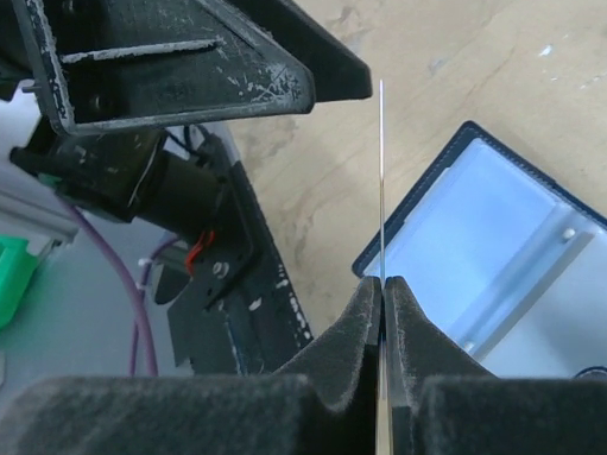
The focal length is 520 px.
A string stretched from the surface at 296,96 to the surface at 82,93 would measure 7 centimeters.
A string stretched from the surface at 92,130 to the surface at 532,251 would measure 18 centimeters.
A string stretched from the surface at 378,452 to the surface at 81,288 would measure 68 centimeters.
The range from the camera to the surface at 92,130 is 18 centimeters.
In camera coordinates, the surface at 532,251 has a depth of 23 centimeters.
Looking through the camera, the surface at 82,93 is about 18 centimeters away.
